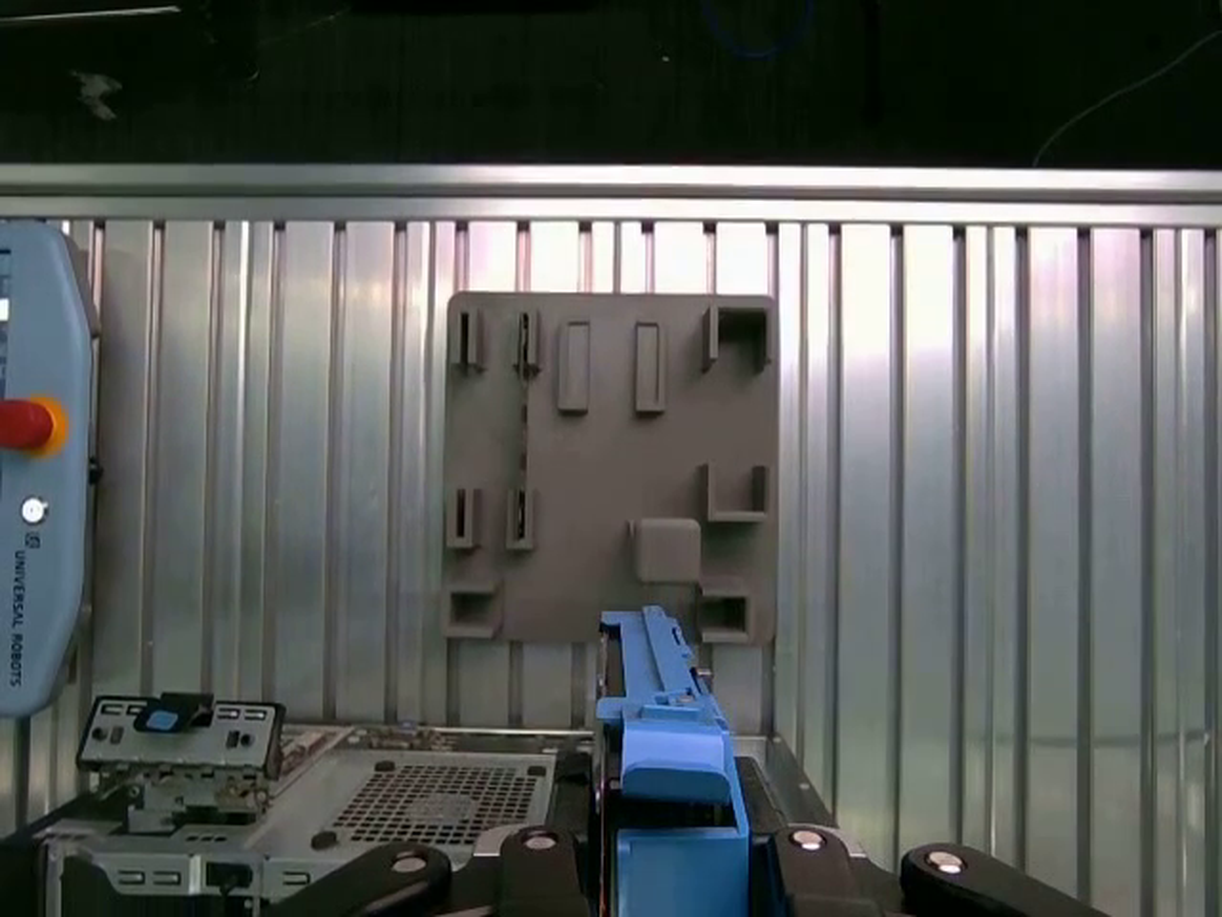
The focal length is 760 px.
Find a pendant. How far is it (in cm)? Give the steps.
Pixel: (29, 495)
Edge pixels: (47, 226), (47, 705)
Span in the image = 705 - 226 = 479 px
True span ~ 28.5 cm
Depth = focal length * true span / span in the image = 760 * 28.5 / 479 = 45.2 cm
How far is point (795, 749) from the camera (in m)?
0.473
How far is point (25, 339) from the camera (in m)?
0.441
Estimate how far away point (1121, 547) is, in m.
0.474
